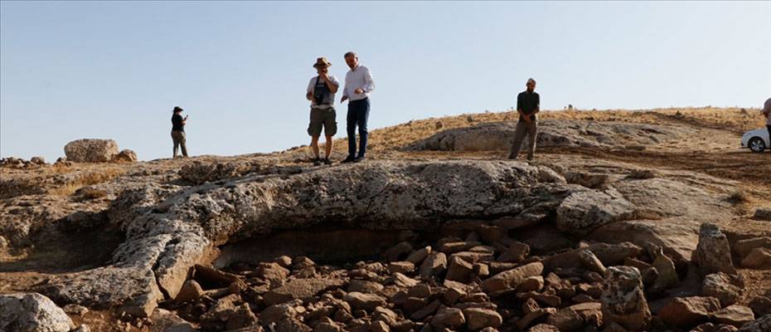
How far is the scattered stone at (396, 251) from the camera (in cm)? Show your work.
Edges: (384, 258), (411, 244)
Physical size ≈ 37.3 cm
Apparent size = √((411 − 384)² + (258 − 244)²) = 30 px
Focal length ≈ 700 px
Distance from the camera = focal length × physical size ÷ apparent size = 700 × 37.3 ÷ 30 = 870.3 cm
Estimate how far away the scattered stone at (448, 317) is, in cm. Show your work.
Edges: (430, 321), (465, 319)
Physical size ≈ 31.5 cm
Apparent size = √((465 − 430)² + (321 − 319)²) = 35 px
Distance from the camera = focal length × physical size ÷ apparent size = 700 × 31.5 ÷ 35 = 630.0 cm
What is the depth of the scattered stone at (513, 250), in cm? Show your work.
Edges: (500, 252), (529, 253)
Physical size ≈ 32.8 cm
Apparent size = √((529 − 500)² + (253 − 252)²) = 29 px
Distance from the camera = focal length × physical size ÷ apparent size = 700 × 32.8 ÷ 29 = 791.7 cm
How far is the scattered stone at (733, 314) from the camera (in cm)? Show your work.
Edges: (716, 321), (750, 308)
Physical size ≈ 31.7 cm
Apparent size = √((750 − 716)² + (321 − 308)²) = 36 px
Distance from the camera = focal length × physical size ÷ apparent size = 700 × 31.7 ÷ 36 = 616.4 cm
